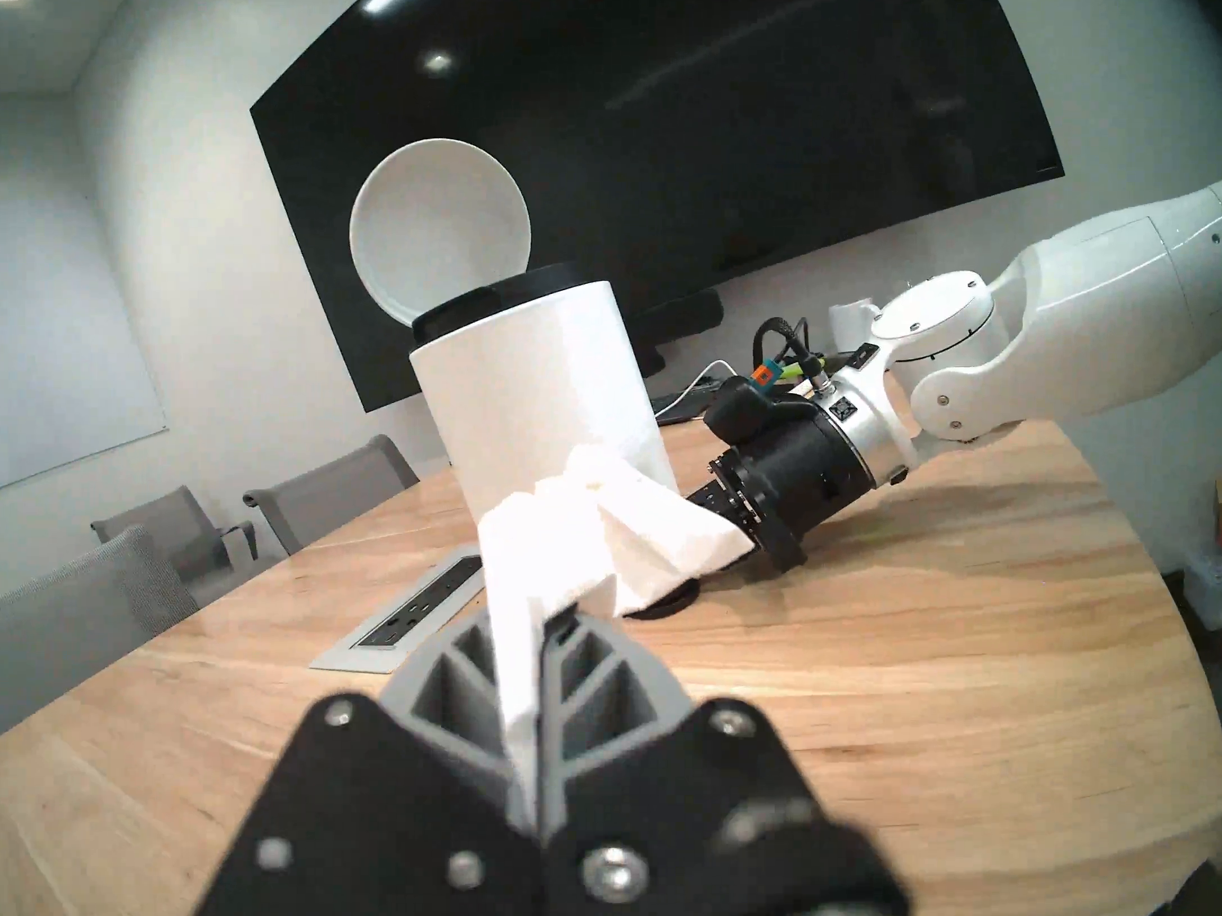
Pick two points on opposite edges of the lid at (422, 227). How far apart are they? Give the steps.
True size ≈ 16.8 cm
Opposite edges: (353, 260), (516, 184)
Size in pixels = √((516 - 353)² + (260 - 184)²) = 180 px
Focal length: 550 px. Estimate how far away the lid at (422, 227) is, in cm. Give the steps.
Distance from the camera = focal length × true size / size in pixels = 550 × 16.8 / 180 = 51.3 cm
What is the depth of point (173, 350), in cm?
224.1
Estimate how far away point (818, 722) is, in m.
0.236
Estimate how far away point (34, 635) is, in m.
0.717
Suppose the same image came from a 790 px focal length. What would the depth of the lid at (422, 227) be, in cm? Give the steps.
Distance from the camera = focal length × true size / size in pixels = 790 × 16.8 / 180 = 73.7 cm
